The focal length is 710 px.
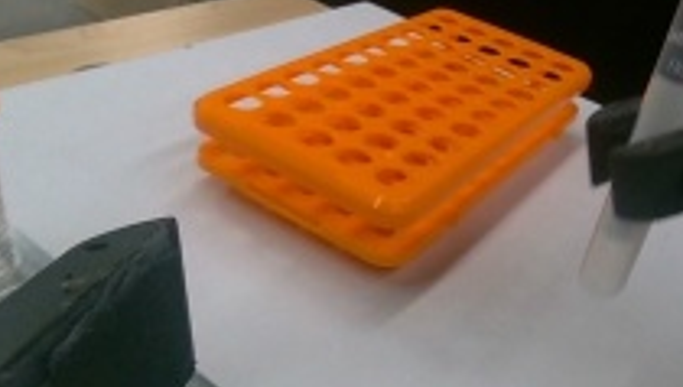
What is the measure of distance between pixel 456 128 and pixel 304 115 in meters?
0.078

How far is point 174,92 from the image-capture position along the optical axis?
45.8cm

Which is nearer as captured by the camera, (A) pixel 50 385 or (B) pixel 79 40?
(A) pixel 50 385

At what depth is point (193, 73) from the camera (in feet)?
1.589

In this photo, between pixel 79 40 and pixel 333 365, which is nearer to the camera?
pixel 333 365

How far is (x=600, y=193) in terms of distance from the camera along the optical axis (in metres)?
0.417

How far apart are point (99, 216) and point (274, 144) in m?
0.090

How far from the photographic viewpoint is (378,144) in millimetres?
344

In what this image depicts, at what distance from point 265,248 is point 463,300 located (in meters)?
0.096

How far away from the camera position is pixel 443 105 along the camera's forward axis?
1.240 ft

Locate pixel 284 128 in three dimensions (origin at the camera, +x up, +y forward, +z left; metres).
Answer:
(0.030, 0.336, 0.025)

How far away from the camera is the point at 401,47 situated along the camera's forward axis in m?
0.440

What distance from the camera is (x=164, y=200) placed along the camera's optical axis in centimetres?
36.2

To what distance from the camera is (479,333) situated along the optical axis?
1.005 feet

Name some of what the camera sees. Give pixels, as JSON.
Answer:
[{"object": "clear tube", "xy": [661, 102]}]

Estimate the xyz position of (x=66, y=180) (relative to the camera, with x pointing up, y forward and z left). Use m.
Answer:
(0.006, 0.367, 0.131)

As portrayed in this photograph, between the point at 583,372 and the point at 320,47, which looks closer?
the point at 583,372

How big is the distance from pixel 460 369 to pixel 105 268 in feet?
0.749
